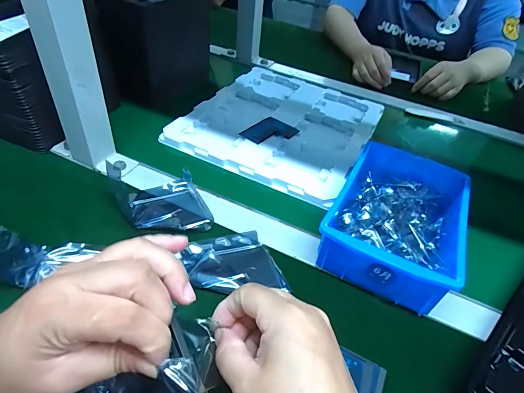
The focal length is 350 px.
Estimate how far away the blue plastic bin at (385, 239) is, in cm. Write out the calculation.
Endpoints: (323, 219), (464, 285)
Physical size ≈ 17.9 cm
Size in the image = √((464 − 323)² + (285 − 219)²) = 156 px
Depth = focal length × physical size ÷ size in the image = 350 × 17.9 ÷ 156 = 40.2 cm
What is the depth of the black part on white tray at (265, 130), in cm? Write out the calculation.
Endpoints: (241, 137), (295, 128)
Physical size ≈ 8.7 cm
Size in the image = √((295 − 241)² + (137 − 128)²) = 55 px
Depth = focal length × physical size ÷ size in the image = 350 × 8.7 ÷ 55 = 55.4 cm
